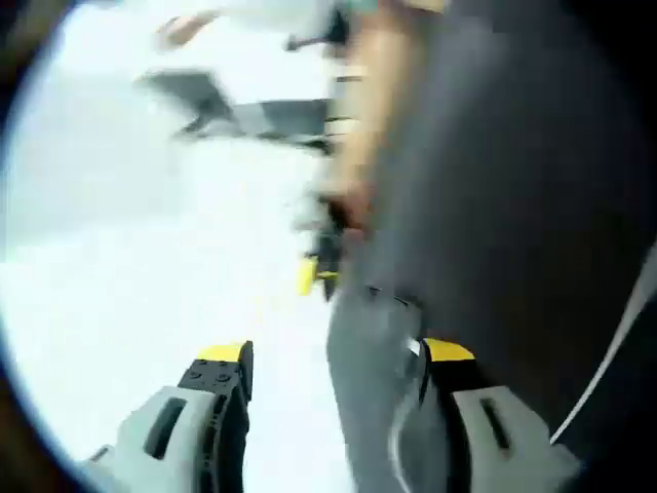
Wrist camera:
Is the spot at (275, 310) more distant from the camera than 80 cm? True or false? false
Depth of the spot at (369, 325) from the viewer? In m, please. 0.37 m
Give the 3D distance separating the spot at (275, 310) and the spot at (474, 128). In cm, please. 67 cm
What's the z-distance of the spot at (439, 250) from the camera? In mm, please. 234 mm
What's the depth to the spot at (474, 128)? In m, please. 0.19 m
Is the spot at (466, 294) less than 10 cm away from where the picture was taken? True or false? false
